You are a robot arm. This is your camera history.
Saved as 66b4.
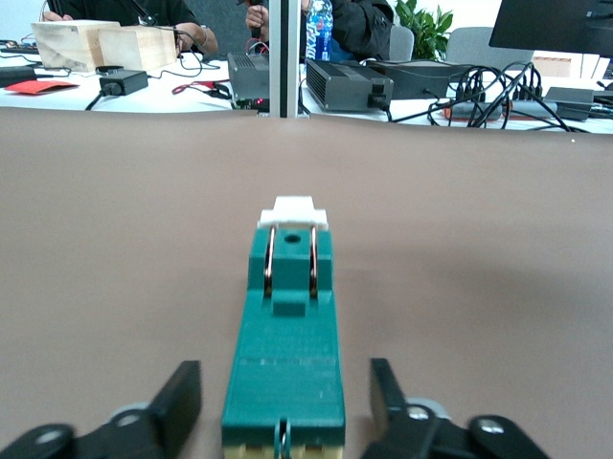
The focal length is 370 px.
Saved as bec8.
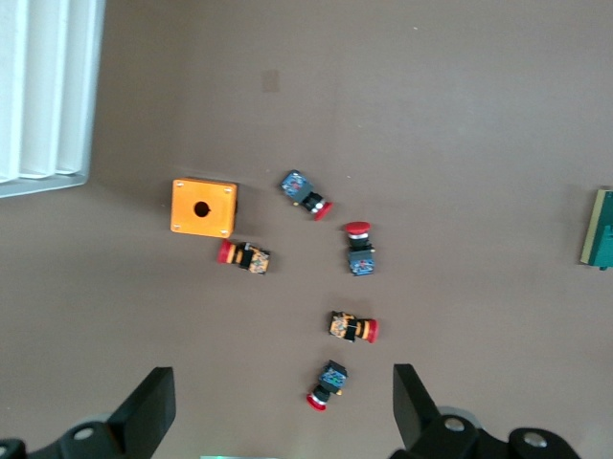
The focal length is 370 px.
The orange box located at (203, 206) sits 19.8 inches from the camera.
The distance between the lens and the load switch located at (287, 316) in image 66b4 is 6.3 inches.
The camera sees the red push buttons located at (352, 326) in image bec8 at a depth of 23.1 inches.
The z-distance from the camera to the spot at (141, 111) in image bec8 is 20.6 inches.
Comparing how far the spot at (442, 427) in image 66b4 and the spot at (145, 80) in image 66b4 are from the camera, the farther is the spot at (145, 80) in image 66b4.
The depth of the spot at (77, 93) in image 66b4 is 26.2 inches.
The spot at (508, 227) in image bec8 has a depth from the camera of 23.0 inches.
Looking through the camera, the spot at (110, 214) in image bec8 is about 21.8 inches away.
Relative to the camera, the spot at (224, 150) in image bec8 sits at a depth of 21.3 inches.
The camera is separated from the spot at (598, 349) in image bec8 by 25.3 inches.
